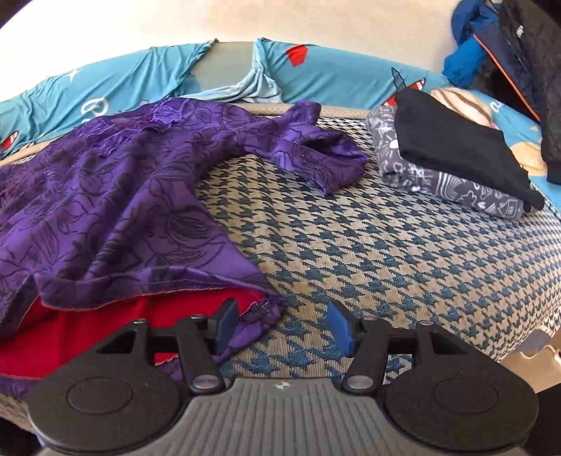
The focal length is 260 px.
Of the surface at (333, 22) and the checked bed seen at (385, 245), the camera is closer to the checked bed seen at (385, 245).
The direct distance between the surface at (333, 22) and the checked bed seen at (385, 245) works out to 24.3 inches.
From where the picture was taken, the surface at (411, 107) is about 12.8 inches away.
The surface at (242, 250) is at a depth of 8.7 inches.
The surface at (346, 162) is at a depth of 12.5 inches.
